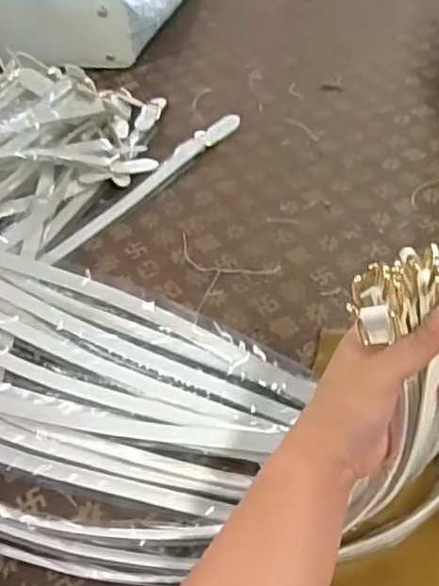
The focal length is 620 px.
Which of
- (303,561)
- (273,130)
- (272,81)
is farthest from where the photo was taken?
(272,81)

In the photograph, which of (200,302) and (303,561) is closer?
(303,561)

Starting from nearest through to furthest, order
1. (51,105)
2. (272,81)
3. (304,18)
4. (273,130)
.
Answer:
(51,105)
(273,130)
(272,81)
(304,18)

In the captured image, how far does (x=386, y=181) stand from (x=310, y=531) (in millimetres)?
440

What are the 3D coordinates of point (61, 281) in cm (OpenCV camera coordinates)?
(-14.9, -1.0, 58.7)

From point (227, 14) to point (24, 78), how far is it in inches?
16.38

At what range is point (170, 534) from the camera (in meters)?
0.412

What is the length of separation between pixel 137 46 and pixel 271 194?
0.350 meters

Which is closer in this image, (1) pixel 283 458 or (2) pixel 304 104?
(1) pixel 283 458

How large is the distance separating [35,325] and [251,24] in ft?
2.012

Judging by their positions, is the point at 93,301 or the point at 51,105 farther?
the point at 51,105

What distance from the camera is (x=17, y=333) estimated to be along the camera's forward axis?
550mm

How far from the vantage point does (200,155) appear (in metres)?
0.729

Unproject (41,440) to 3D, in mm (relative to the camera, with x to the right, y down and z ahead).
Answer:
(-138, 115, 468)

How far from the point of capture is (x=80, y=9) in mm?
855

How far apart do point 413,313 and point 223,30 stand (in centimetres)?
70.9

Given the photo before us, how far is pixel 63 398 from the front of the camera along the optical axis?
50.3 centimetres

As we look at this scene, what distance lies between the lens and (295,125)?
0.759 metres

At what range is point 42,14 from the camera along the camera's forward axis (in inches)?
34.21

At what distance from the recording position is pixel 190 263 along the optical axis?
0.607 metres

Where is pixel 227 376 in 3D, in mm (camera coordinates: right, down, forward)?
(7, 69, 506)

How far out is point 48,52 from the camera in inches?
35.11

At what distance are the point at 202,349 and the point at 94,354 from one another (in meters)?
0.094
